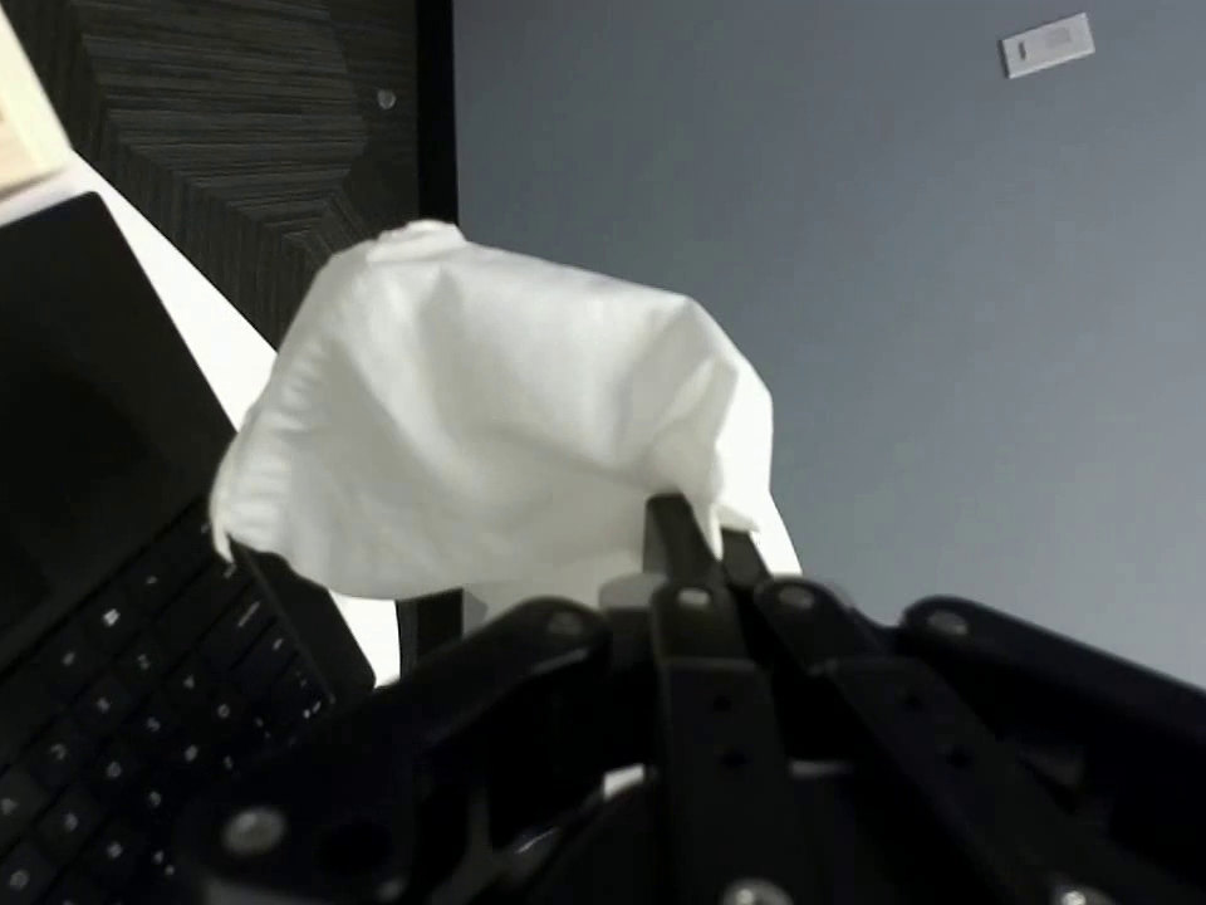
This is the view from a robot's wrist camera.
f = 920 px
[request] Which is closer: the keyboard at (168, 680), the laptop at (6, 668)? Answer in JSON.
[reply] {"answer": "laptop"}
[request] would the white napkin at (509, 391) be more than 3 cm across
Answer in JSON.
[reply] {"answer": true}
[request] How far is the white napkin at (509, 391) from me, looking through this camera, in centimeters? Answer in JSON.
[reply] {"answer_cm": 16.5}
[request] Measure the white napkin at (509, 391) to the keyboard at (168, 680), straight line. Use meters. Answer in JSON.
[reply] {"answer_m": 0.202}
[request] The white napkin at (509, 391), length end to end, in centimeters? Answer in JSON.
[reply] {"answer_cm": 9.7}
